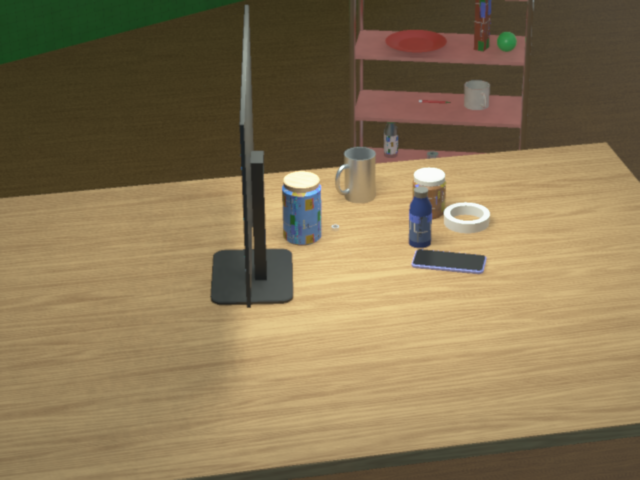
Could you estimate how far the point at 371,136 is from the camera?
225.76 inches

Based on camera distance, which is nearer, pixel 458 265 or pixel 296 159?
pixel 458 265

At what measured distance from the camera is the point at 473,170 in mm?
3694

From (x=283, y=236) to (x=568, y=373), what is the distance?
76.6cm

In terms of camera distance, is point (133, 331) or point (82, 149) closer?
point (133, 331)

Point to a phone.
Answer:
[449, 261]

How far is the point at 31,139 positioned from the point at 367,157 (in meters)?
2.483

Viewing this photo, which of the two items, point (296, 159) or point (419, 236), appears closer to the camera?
point (419, 236)

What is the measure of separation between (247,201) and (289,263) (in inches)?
17.78

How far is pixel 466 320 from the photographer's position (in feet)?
10.171

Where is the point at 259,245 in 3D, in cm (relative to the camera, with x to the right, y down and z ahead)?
(-12.4, 1.1, 318.9)

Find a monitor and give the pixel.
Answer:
(267, 261)

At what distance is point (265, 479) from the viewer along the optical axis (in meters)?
2.690

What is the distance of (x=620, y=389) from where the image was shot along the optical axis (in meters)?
2.881

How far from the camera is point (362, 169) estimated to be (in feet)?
11.512

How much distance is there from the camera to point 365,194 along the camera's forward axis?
11.617ft

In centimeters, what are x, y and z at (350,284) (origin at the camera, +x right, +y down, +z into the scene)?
(6.3, 9.2, 323.0)

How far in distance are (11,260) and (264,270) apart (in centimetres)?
55.9

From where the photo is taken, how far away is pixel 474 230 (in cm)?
341.8
